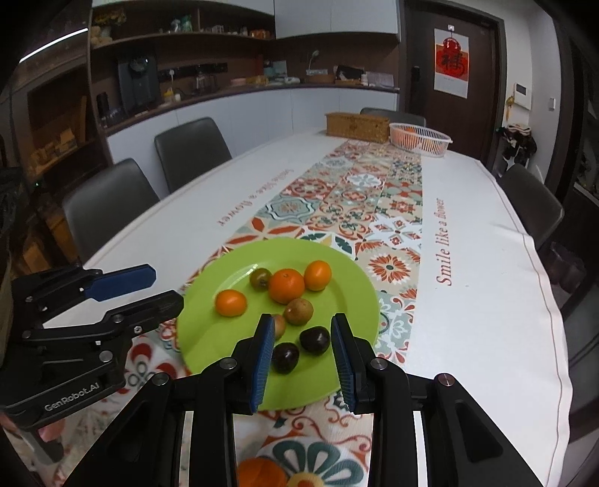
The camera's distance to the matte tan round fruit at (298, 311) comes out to nine inches.
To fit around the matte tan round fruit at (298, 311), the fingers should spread one inch.
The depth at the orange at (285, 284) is nine inches.
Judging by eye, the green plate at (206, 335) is nine inches from the camera.
